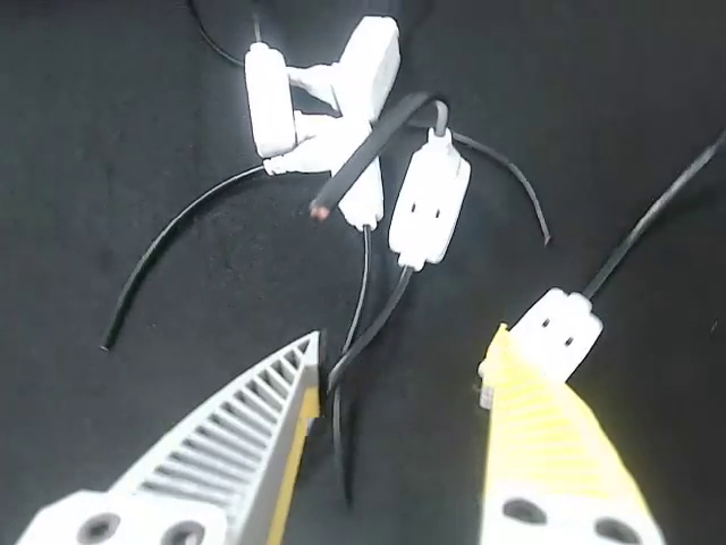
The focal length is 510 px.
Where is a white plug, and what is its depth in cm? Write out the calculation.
Location: (432, 193)
Edges: (408, 266), (451, 138)
Apparent size = √((451 − 408)² + (266 − 138)²) = 135 px
True size ≈ 6.2 cm
Depth = focal length × true size / apparent size = 510 × 6.2 / 135 = 23.4 cm
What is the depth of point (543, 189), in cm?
26.4
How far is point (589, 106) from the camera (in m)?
0.277
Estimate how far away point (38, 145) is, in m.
0.306
